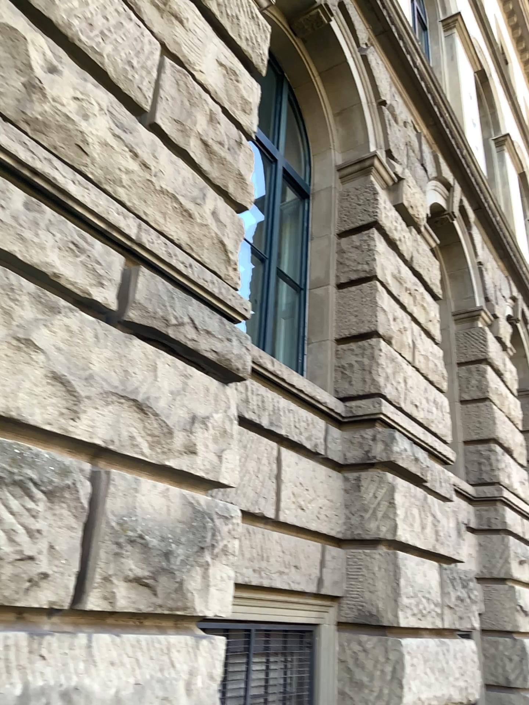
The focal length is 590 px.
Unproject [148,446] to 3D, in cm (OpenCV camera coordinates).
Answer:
(-43, 38, 221)

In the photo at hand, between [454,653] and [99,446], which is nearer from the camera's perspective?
[99,446]

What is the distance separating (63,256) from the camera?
205cm

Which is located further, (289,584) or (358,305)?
(358,305)

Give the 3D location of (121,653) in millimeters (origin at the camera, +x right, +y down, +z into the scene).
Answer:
(-467, 1010, 1928)

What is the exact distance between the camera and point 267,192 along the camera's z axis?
472 centimetres

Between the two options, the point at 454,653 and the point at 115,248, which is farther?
the point at 454,653

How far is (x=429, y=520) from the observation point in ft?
16.0

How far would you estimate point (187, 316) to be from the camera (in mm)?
2572

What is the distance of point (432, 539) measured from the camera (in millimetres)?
4895

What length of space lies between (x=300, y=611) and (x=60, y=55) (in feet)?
10.5

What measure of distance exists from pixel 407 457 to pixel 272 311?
63.1 inches

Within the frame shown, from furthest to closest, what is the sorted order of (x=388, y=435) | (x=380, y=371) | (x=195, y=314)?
(x=380, y=371) → (x=388, y=435) → (x=195, y=314)

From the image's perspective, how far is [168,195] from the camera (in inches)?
106

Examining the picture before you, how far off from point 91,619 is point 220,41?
3.13 m

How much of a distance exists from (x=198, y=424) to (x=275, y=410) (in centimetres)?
129

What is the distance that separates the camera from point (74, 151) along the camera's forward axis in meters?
2.24

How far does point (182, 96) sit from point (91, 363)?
1.60m

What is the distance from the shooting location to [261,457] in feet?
11.6

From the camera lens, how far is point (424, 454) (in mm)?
4930

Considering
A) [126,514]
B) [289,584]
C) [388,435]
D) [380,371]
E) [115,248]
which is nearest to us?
[126,514]

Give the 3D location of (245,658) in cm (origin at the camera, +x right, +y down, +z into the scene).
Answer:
(-11, 184, 345)

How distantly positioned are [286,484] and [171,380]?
1571 millimetres
